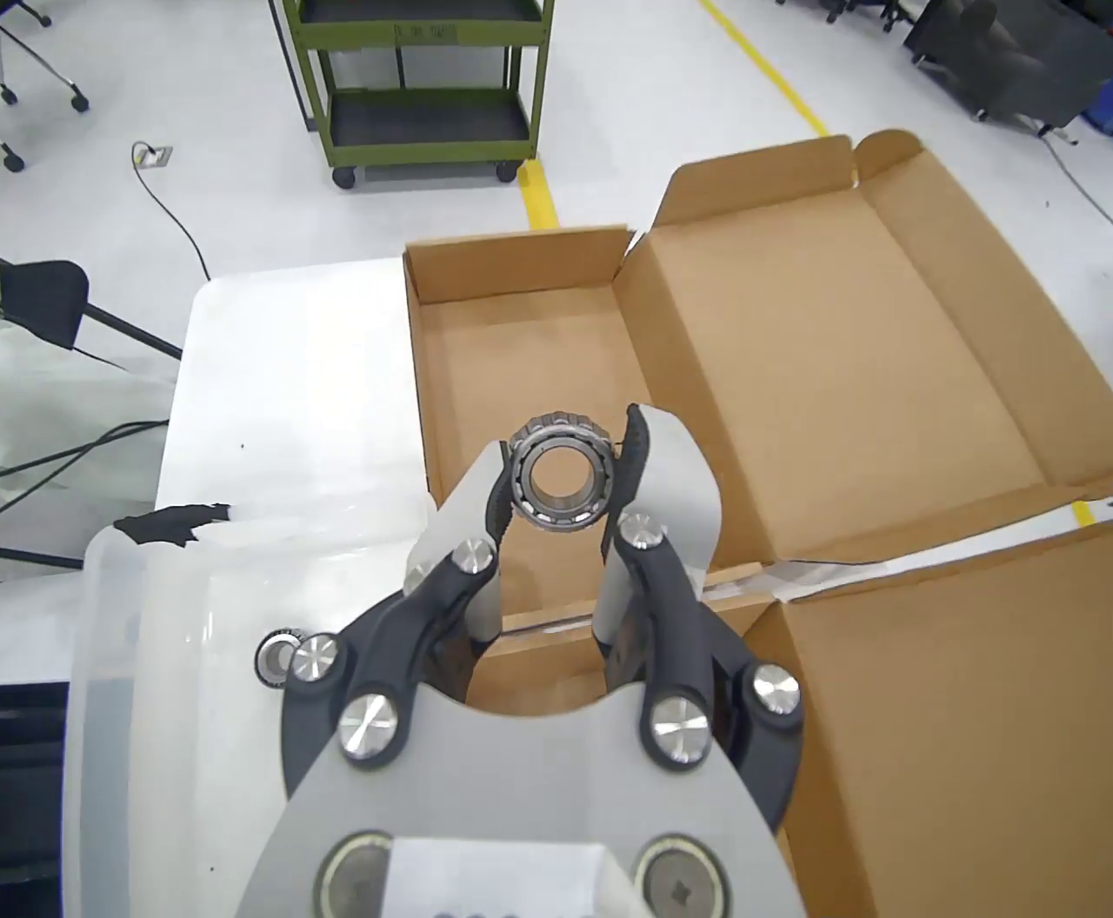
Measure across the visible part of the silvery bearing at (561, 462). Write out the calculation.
True size ≈ 3.6 cm
Endpoints: (561, 412), (561, 532)
Size in the image = 532 − 412 = 120 px
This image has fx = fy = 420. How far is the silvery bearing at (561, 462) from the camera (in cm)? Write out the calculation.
Depth = focal length × true size / size in the image = 420 × 3.6 / 120 = 12.6 cm
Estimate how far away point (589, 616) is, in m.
0.247
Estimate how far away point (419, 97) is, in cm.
125.9
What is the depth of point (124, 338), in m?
1.010
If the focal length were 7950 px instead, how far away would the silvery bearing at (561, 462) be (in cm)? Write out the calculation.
Depth = focal length × true size / size in the image = 7950 × 3.6 / 120 = 238.5 cm
